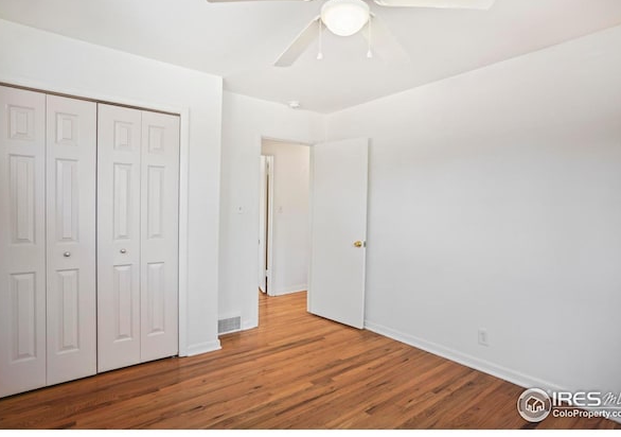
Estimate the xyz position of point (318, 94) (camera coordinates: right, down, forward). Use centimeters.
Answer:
(8, -123, 346)

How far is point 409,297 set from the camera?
11.0 feet

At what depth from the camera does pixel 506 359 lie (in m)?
2.65

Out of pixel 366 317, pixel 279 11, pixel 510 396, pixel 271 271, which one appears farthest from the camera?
pixel 271 271

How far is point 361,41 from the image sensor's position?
7.66 ft

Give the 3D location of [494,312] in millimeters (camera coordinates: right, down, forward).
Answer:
(1423, 726, 2721)

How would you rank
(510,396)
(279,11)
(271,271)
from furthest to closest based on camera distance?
(271,271) → (510,396) → (279,11)

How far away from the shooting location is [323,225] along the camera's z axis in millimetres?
4107

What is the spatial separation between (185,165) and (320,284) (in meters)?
2.09

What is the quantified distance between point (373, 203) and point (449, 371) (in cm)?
171

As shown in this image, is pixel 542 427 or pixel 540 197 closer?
pixel 542 427

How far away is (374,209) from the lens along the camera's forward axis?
145 inches

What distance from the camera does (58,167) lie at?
7.85 feet

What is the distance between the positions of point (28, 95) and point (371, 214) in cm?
299

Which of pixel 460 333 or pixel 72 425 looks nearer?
pixel 72 425

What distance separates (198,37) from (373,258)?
2.56 meters

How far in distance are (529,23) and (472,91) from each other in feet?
2.48

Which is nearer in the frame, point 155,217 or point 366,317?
point 155,217

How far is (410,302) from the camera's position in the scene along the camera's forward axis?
10.9 ft

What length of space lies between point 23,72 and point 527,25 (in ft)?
10.5

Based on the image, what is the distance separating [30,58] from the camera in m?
2.26

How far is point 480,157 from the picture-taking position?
2805mm

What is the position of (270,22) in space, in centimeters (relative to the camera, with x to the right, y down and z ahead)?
(-24, -118, 210)
